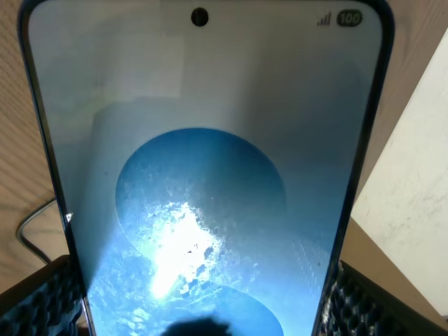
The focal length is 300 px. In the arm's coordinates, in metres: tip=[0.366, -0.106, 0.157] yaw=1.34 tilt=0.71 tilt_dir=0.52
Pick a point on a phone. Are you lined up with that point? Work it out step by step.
Phone: pixel (206, 97)
Spot straight below the gripper: (202, 275)
Offset right in the picture ≈ 0.014 m
Offset up in the picture ≈ 0.051 m
Picture right, in the arm's axes = (cos(yaw), sin(yaw)) = (cos(1.34), sin(1.34)) = (0.229, 0.973)
Picture up, in the arm's axes = (-sin(yaw), cos(yaw)) = (-0.973, 0.229)
Move = offset right * picture right + offset up * picture up = 0.014 * (0.229, 0.973) + 0.051 * (-0.973, 0.229) = (-0.046, 0.025) m
New position = tip + move = (0.366, -0.106) + (-0.046, 0.025) = (0.320, -0.081) m
Distance to move = sqrt((-0.046)^2 + 0.025^2) = 0.052 m
Lined up (within 0.02 m)? 0.052 >= 0.02, so no
